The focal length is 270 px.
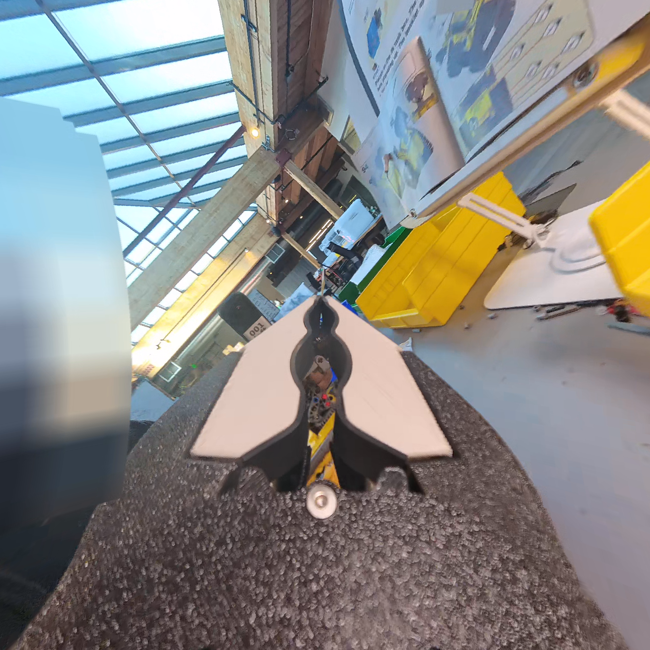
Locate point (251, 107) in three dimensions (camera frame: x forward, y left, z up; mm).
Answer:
(4812, 1305, 3844)

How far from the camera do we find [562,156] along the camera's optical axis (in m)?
0.518

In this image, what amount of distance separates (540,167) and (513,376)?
1.786ft

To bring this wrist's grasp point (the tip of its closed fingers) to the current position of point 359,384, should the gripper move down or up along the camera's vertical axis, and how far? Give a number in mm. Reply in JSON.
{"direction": "down", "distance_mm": 32}

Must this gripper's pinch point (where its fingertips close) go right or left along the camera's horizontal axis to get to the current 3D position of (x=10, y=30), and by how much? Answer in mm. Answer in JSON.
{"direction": "left", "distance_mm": 3608}

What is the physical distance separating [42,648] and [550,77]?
0.981 ft

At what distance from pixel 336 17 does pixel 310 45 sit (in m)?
0.718

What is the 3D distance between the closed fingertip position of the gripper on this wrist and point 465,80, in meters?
0.228

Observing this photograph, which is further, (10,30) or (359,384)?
(10,30)

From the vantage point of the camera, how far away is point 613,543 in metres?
0.141

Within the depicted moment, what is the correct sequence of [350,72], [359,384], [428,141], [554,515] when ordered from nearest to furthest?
[359,384] < [554,515] < [428,141] < [350,72]

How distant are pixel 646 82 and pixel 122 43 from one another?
5.712 meters

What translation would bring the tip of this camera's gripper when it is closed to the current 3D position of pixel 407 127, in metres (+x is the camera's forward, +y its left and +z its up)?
(0.142, -0.089, 0.199)

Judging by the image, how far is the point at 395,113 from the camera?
0.309m

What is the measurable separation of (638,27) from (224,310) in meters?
0.406

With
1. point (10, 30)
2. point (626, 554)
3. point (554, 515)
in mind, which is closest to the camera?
point (626, 554)

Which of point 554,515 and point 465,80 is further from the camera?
point 465,80

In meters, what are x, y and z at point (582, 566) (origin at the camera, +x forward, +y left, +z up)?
(0.145, -0.137, -0.128)

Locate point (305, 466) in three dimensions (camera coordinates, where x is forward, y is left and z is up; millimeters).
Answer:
(221, 16, -115)

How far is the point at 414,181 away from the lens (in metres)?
0.324

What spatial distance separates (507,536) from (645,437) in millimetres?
190

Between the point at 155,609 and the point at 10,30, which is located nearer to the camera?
the point at 155,609

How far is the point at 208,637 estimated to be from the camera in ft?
0.122

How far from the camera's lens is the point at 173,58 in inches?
156.12

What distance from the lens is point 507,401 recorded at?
0.819 ft

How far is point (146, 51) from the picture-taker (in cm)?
389.0

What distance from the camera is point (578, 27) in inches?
5.97
